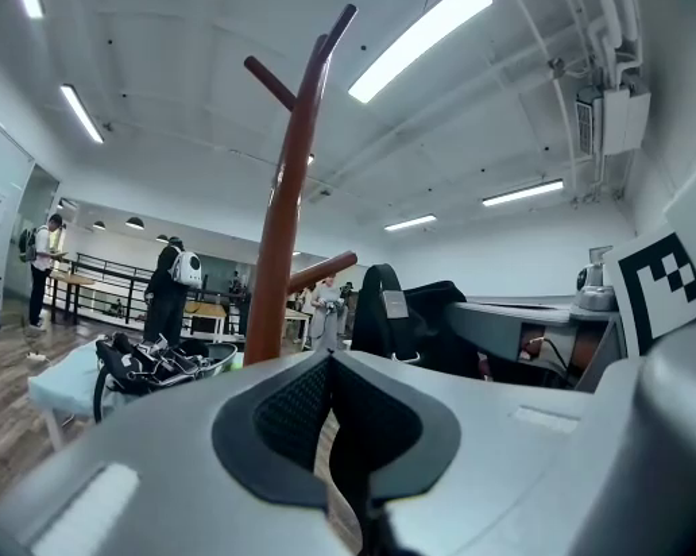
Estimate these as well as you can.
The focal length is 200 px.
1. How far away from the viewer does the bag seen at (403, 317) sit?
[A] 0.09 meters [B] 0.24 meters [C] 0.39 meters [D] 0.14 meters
[D]
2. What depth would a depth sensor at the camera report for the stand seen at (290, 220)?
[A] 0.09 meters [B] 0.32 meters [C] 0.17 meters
[C]
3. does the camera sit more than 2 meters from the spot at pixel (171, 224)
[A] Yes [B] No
[A]
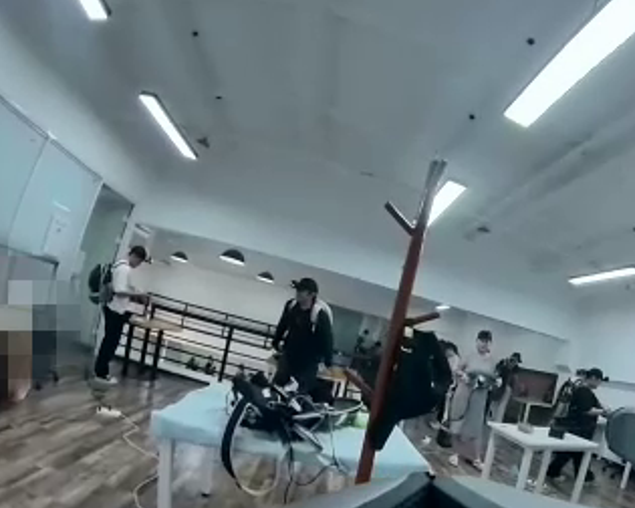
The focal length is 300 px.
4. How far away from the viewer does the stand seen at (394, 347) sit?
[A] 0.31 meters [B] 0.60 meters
[B]
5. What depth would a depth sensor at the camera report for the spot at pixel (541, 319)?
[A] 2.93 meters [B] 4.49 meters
[B]
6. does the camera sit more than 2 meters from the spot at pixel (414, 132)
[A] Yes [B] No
[A]
